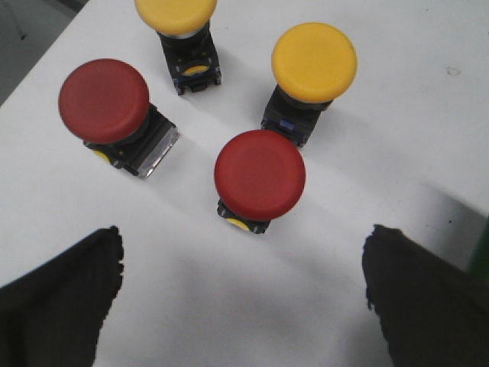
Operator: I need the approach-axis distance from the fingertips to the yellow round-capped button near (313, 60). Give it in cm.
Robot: 7.3 centimetres
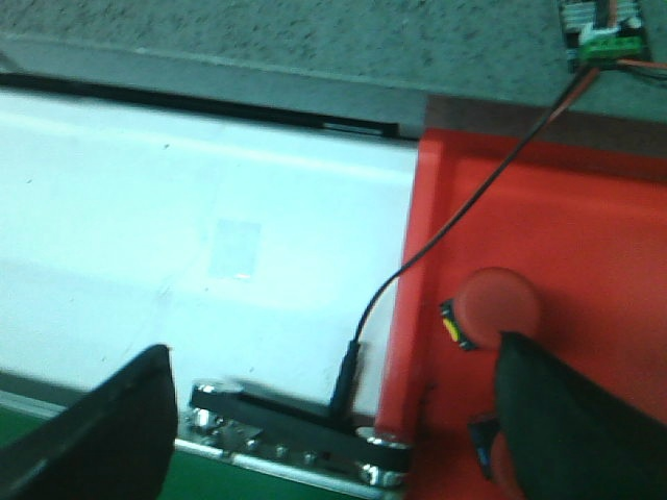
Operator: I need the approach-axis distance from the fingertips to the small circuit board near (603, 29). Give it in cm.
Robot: 13.4 centimetres
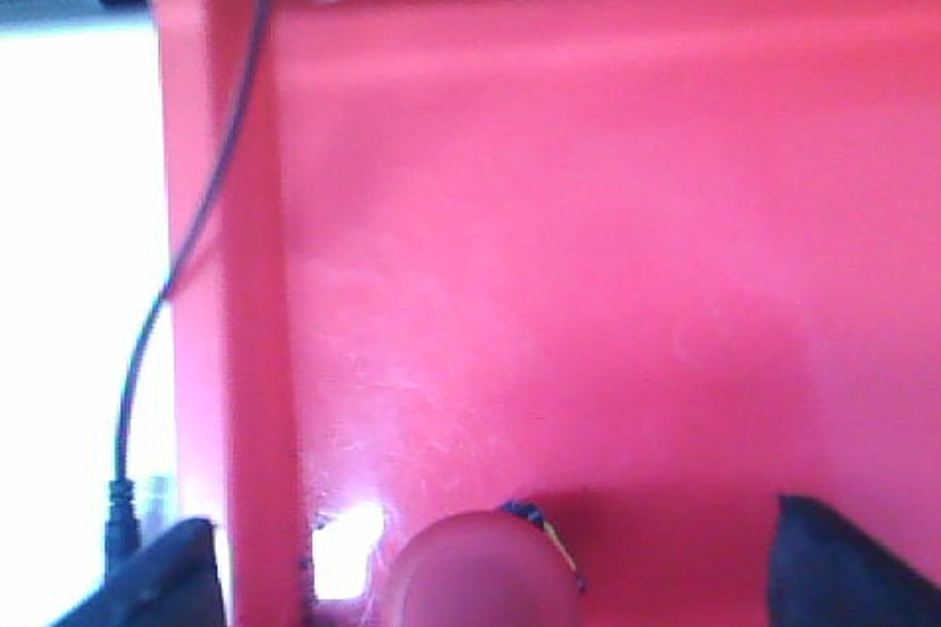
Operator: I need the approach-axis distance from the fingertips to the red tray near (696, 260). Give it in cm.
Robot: 16.0 centimetres
